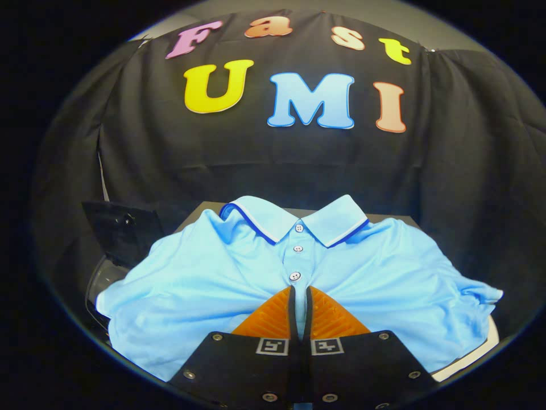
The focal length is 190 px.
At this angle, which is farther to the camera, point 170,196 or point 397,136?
point 170,196

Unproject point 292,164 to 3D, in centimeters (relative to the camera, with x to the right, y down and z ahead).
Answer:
(7.8, -19.5, 75.8)

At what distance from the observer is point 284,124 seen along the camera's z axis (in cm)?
69.4

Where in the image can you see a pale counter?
(471, 355)

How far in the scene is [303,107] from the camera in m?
0.66

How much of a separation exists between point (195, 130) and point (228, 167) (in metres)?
0.26

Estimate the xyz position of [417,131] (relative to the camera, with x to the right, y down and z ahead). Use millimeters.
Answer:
(674, -430, 630)

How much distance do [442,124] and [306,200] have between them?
814mm

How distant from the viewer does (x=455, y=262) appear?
0.50 m

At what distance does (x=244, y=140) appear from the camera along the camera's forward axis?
0.73 m

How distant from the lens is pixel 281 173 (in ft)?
2.55

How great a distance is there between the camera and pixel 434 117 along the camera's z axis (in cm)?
54.2

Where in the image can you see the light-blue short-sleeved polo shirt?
[209, 278]

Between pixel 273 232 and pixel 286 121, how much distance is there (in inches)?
24.54

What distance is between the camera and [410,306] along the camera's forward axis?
0.11 meters

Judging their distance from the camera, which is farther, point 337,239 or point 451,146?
point 451,146

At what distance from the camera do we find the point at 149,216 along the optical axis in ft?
2.71

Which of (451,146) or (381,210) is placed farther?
(381,210)

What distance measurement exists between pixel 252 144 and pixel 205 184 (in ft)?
0.96
